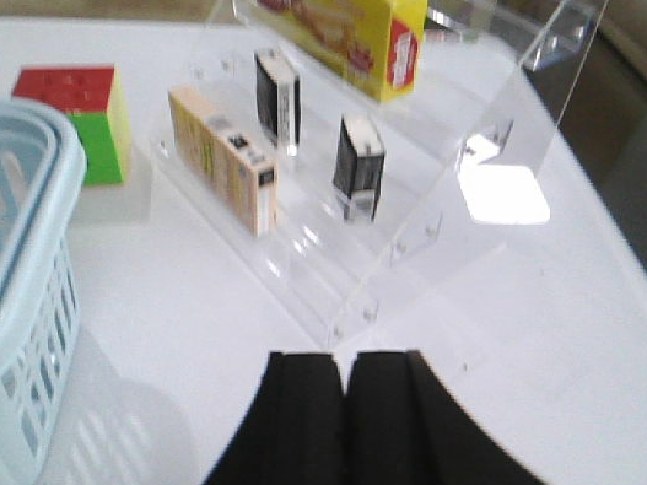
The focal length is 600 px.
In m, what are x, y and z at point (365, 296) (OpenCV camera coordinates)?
(0.037, 0.048, 0.532)

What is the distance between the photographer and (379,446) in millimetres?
89

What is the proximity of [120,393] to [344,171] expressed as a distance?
23.5 centimetres

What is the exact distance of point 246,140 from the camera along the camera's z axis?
535 mm

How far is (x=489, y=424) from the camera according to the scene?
0.454 meters

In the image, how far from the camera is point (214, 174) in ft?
1.900

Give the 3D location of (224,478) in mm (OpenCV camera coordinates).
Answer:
(-13, 31, 80)

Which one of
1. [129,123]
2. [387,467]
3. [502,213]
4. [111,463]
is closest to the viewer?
[387,467]

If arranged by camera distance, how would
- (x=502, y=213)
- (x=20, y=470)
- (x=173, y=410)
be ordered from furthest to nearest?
(x=502, y=213)
(x=173, y=410)
(x=20, y=470)

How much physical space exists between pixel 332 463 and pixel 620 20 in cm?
134.9

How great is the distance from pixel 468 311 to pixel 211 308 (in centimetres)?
22.1

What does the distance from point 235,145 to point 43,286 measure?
0.845ft

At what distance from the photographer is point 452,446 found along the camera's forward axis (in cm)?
8.3

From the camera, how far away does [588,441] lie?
1.478 ft

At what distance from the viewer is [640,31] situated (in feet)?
3.770

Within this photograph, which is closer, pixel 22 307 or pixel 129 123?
pixel 22 307

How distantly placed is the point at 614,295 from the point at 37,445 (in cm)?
48.1

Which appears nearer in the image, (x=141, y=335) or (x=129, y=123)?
(x=141, y=335)

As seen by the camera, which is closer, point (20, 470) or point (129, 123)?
point (20, 470)

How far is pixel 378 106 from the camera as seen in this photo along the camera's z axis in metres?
0.487

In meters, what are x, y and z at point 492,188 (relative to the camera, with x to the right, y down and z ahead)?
(0.183, -0.059, 0.652)

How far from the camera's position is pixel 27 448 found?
0.364 m
